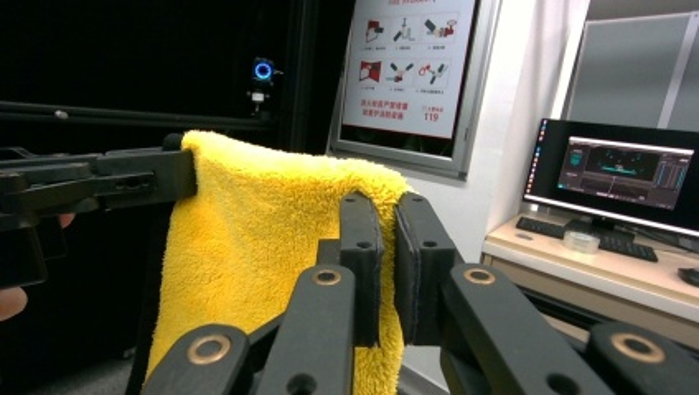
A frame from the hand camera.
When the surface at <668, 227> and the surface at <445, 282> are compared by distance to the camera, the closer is the surface at <445, 282>.
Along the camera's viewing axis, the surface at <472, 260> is 1.2 m out.
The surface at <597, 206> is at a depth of 1.3 m.
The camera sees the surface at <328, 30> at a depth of 1.3 m.
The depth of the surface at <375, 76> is 1.4 m.
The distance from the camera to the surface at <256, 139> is 1.4 m.
